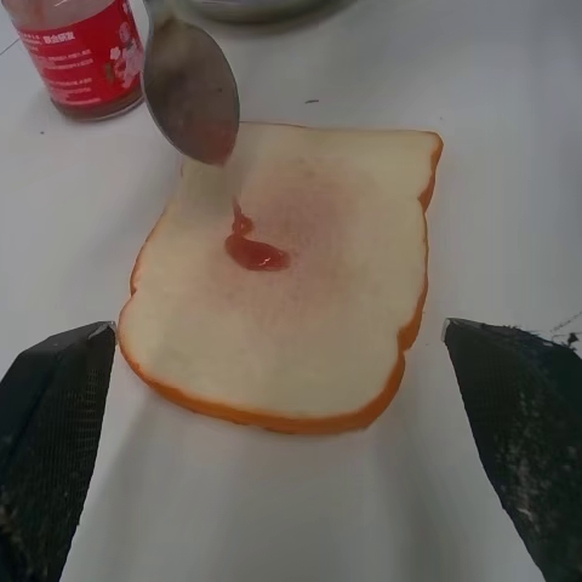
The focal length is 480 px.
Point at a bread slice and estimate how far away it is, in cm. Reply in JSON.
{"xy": [294, 348], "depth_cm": 14.5}
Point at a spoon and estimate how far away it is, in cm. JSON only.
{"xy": [190, 91], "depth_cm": 15.7}
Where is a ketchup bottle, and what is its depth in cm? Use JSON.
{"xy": [84, 45], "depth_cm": 21.8}
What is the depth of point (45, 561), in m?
0.068
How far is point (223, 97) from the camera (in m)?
0.167
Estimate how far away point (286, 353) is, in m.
0.145
